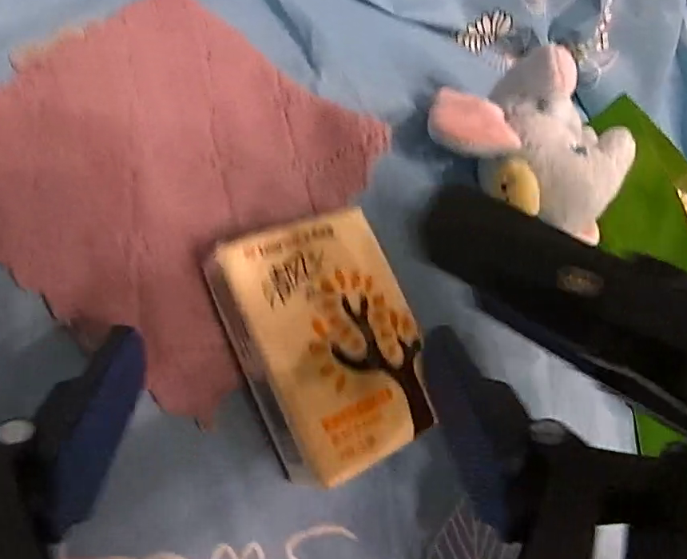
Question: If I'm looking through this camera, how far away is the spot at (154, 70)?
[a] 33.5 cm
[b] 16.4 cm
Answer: [b]

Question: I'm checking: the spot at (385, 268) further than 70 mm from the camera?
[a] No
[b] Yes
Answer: [b]

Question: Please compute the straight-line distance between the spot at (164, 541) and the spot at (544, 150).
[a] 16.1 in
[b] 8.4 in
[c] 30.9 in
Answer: [b]

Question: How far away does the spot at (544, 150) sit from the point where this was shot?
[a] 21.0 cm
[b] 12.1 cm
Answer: [a]

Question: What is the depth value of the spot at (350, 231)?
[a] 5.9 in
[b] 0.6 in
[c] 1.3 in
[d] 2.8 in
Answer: [a]

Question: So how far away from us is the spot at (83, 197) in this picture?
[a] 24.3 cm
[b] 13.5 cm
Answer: [b]

